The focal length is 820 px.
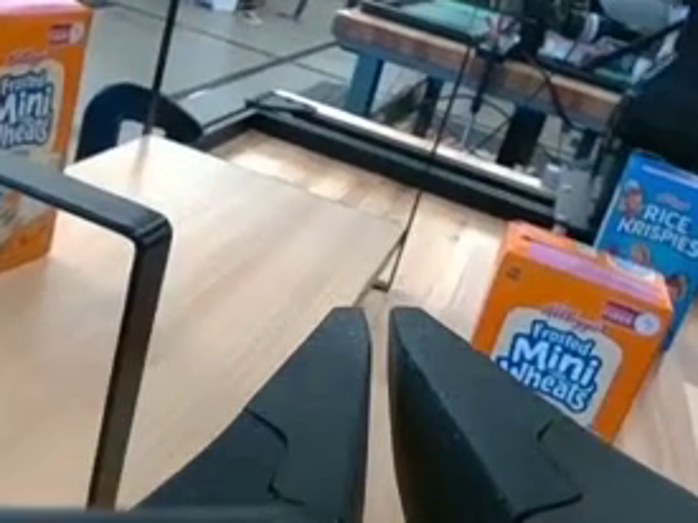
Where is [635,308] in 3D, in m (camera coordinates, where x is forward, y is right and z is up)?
(0.346, 0.118, -0.019)

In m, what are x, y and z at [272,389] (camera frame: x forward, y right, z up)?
(0.079, -0.007, -0.012)

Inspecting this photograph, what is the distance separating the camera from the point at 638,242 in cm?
60.4

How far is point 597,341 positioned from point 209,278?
19.0cm

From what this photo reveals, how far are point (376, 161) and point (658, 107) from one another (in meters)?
0.265

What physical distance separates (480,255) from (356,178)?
0.504 ft

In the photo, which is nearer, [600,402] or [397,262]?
[600,402]

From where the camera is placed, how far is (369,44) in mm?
1918

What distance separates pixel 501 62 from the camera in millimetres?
1841

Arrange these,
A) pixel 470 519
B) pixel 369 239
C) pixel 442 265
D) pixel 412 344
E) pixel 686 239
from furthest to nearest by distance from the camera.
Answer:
pixel 442 265, pixel 686 239, pixel 369 239, pixel 412 344, pixel 470 519

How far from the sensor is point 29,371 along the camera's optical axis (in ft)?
1.022

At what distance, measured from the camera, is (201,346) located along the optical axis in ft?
1.194

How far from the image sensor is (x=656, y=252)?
60.1 cm

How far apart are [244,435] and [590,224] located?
72.8cm

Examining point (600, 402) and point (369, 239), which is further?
point (369, 239)

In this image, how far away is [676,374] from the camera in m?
0.582

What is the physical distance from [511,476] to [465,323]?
501mm

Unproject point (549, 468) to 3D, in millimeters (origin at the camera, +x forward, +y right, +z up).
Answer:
(66, 16, -16)

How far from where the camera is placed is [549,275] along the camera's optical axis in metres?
0.349

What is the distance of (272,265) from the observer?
1.498 feet

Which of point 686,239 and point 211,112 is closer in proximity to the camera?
point 686,239

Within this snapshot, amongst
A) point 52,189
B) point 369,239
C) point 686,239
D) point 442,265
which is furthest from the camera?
point 442,265

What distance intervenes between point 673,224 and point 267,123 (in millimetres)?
405
